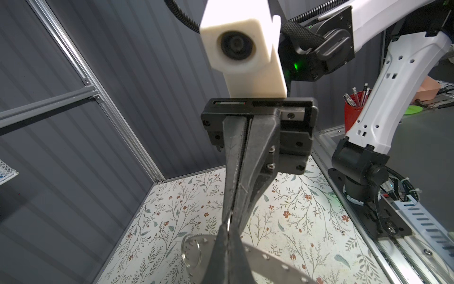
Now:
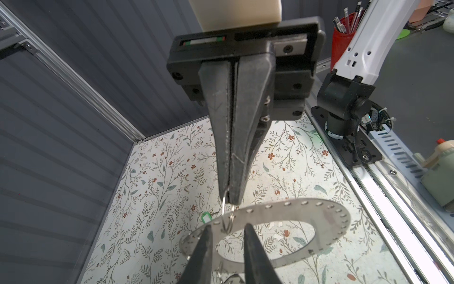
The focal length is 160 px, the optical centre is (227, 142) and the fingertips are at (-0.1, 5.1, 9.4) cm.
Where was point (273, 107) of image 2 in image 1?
[279, 158]
